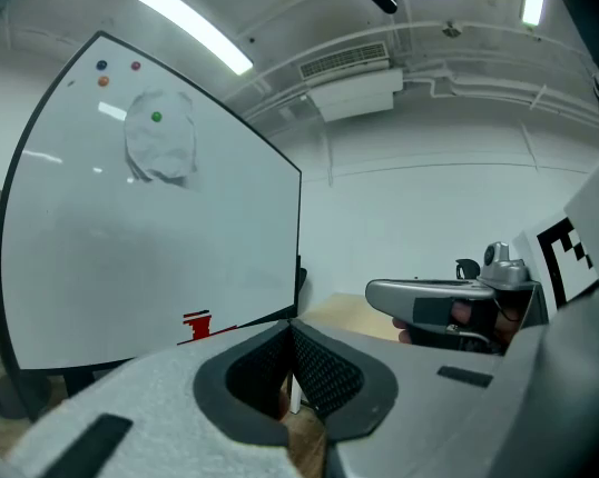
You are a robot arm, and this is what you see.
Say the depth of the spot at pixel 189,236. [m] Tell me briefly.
0.47 m from the camera.

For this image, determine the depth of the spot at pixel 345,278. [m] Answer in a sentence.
I'd estimate 1.81 m.

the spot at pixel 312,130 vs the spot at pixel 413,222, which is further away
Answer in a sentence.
The spot at pixel 312,130 is more distant.

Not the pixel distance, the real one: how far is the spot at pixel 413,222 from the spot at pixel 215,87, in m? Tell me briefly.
About 2.86 m, straight-line.

